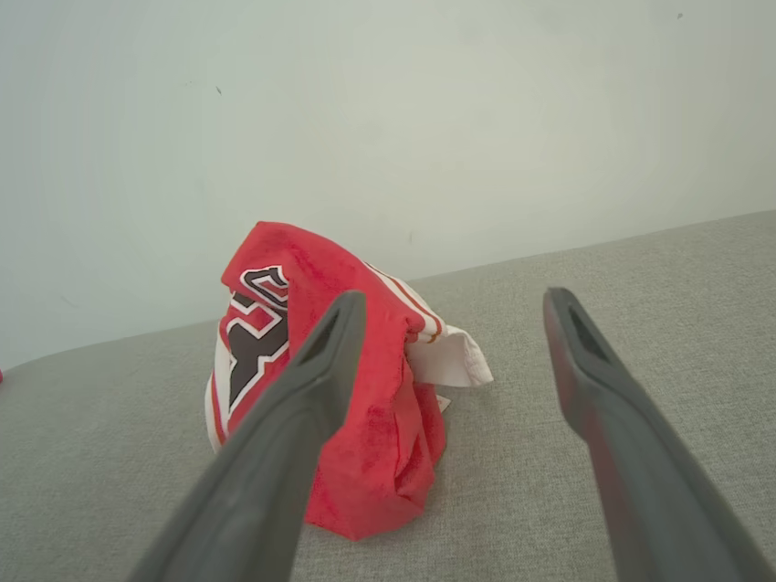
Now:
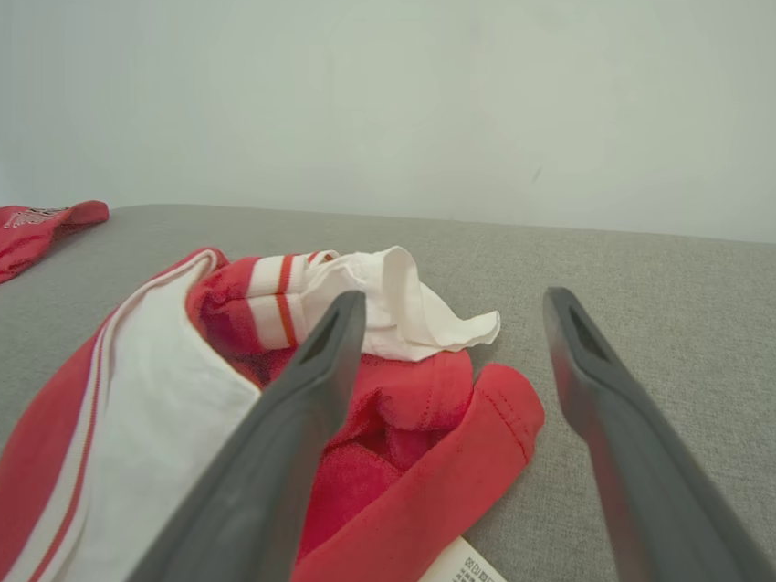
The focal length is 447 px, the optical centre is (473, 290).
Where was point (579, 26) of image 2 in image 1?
[403, 115]
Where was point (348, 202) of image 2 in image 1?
hidden
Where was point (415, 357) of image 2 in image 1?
hidden
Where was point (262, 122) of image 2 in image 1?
[143, 253]
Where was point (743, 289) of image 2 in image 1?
[565, 288]
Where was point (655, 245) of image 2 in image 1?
[501, 272]
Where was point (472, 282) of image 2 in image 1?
hidden
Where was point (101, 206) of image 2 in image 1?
out of view
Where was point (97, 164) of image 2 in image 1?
out of view
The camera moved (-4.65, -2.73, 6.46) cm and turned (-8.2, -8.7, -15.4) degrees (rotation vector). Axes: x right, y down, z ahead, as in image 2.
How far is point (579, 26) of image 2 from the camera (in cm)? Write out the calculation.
Match in image 1: (403, 115)
Lens distortion: small
Without the rotation = (403, 115) rotated by (8.2, 8.7, 15.4) degrees = (529, 34)
Shift in x = 529 - 579 = -50 px
Pixels from centre = 529 - 473 = 56 px
Depth = (focal length * move right - pixels from centre * move ahead) / shift = (447 * (-4.65) - 56 * 6.46) / (-50) = (-2078.55 - 361.76) / (-50) = -2440.31 / (-50) = 48.8 cm
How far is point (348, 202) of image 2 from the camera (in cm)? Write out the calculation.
Match in image 1: hidden, so can't triangulate
Estimated depth ≈ 68.1 cm
